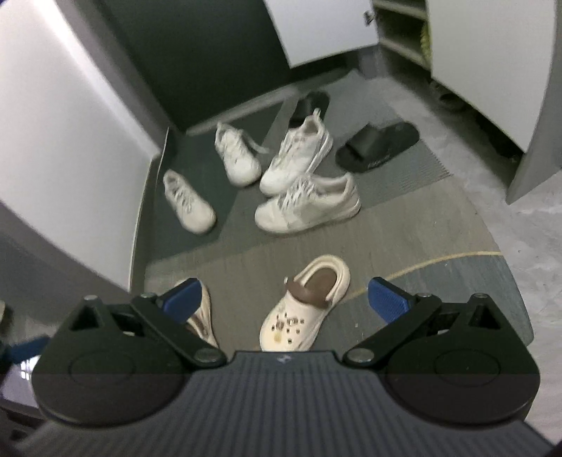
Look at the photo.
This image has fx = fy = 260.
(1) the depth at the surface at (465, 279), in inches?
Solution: 18.4
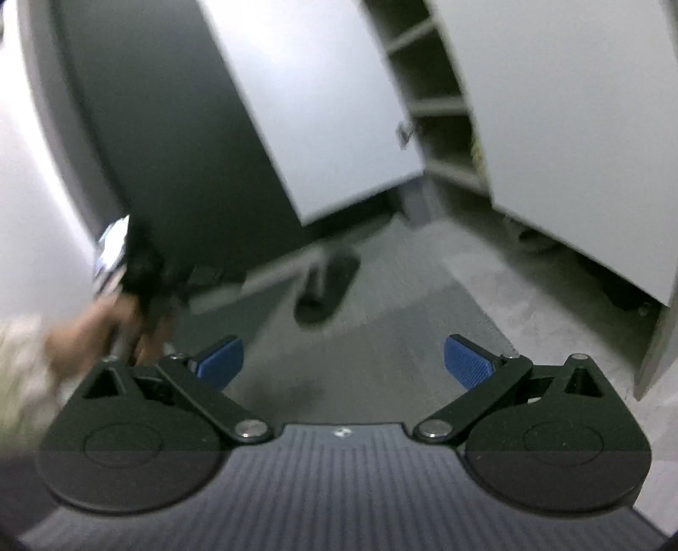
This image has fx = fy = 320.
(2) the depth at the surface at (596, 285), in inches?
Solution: 18.8
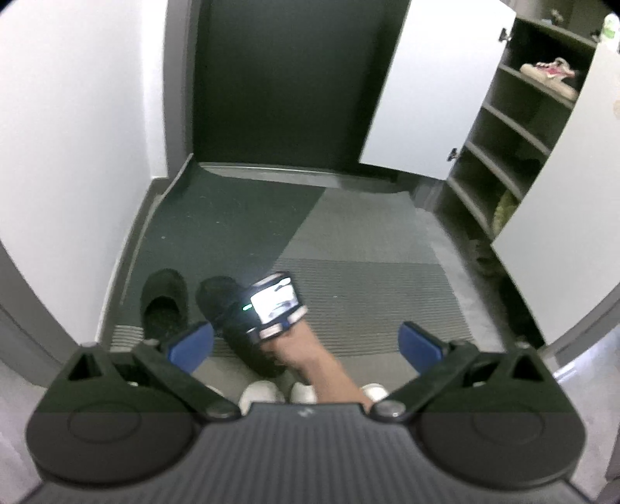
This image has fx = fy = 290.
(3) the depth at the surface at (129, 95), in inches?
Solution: 21.9
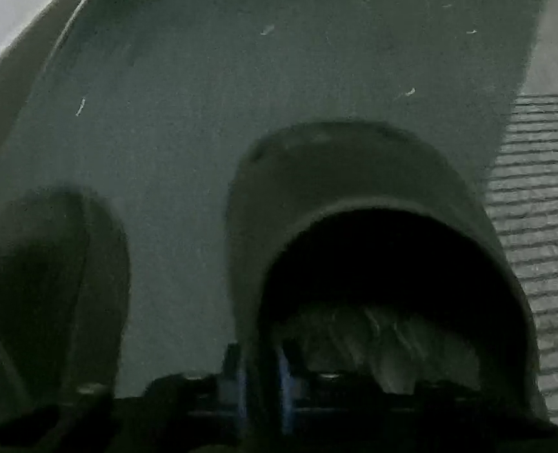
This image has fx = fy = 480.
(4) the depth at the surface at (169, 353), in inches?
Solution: 9.0
